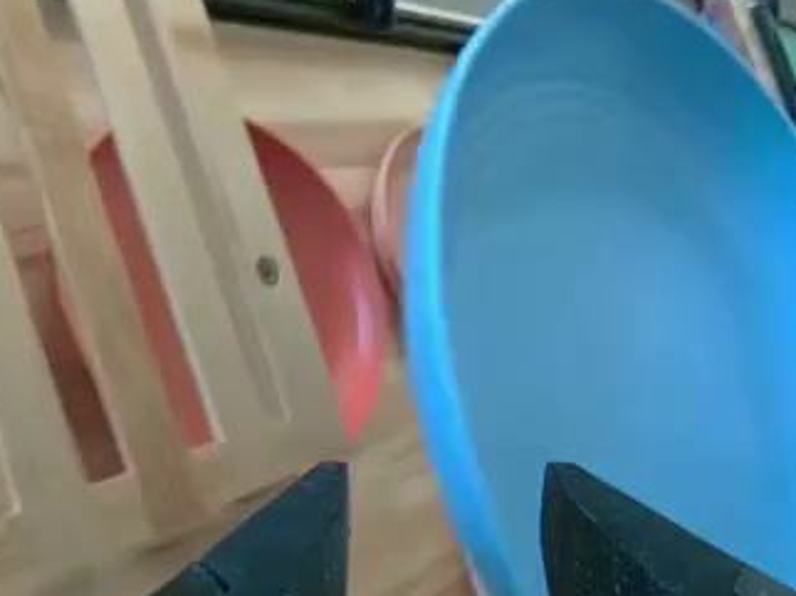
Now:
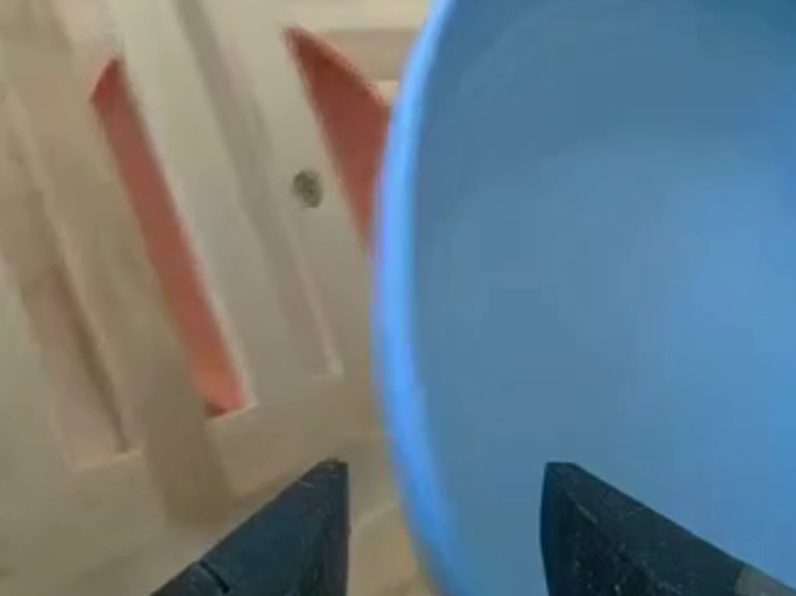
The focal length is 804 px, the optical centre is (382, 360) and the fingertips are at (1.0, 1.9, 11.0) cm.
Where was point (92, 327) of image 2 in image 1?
[98, 376]
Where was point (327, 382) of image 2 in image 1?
[280, 427]
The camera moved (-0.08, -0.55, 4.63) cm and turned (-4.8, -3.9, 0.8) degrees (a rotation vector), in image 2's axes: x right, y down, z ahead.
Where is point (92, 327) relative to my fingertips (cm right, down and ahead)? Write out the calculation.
Same point in image 1: (98, 376)
Lens distortion: small
With the camera's turn undone = (98, 376) rotated by (4.8, 3.9, -0.8) degrees = (158, 312)
Shift in x = 158 - 92 = 66 px
Pixels from centre = 158 - 382 = -224 px
Depth = (focal length × move right - pixels from centre × move ahead) / shift = (804 × (-0.08) - (-224) × 4.63) / 66 = (-64.32 - (-1037.12)) / 66 = 972.8 / 66 = 14.7 cm
Right of the camera = (x - centre x) × depth / focal length = (92 - 382) × 14.7 / 804 = -5.3 cm
Down from the camera = (y - centre y) × depth / focal length = (327 - 360) × 14.7 / 804 = -0.6 cm
Offset = (right, down, depth) - fingertips = (-5.3, -0.6, 14.7) - (1.0, 1.9, 11.0) = (-6.3, -2.5, 3.7) cm
Between the fingers? no
